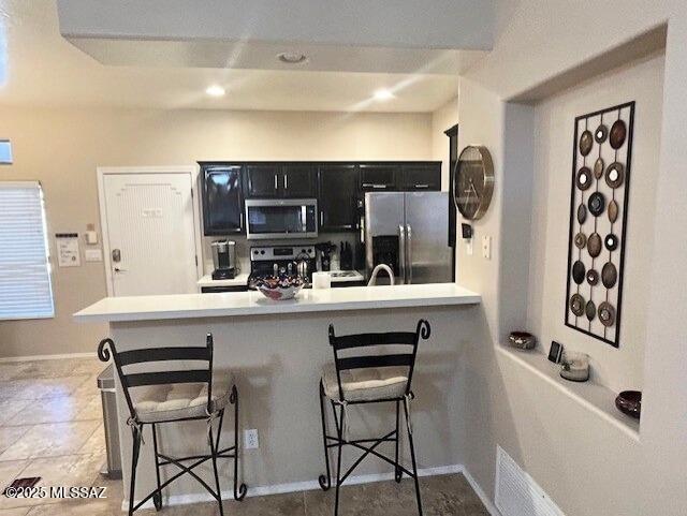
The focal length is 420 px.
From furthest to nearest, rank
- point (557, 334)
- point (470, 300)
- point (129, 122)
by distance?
point (129, 122) → point (470, 300) → point (557, 334)

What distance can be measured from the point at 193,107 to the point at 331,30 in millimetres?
3055

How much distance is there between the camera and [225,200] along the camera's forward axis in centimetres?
436

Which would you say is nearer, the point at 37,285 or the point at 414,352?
the point at 414,352

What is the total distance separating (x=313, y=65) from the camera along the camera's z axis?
7.25 feet

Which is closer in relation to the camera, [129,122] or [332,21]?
[332,21]

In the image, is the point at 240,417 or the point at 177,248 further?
the point at 177,248

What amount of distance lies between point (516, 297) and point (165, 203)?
3850 mm

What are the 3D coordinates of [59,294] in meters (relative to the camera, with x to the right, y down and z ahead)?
(-3.11, 0.40, 4.61)

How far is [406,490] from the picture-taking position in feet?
7.61

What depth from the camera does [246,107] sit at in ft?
14.8

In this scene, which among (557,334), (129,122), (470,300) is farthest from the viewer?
(129,122)

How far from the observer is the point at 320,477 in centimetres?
232

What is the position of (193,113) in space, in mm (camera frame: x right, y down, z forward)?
(-1617, -1565, 4543)

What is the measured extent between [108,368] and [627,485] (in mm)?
2571

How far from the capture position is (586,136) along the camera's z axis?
1639mm

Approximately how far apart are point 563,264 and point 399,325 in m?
0.88

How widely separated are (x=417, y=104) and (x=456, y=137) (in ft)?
6.05

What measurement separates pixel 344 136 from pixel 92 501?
3.92 metres

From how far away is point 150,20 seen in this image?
70.6 inches

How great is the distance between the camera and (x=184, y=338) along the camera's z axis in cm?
215

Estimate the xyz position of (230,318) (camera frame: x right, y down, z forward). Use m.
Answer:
(-0.59, 0.31, 2.17)

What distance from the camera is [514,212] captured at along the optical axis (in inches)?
78.9
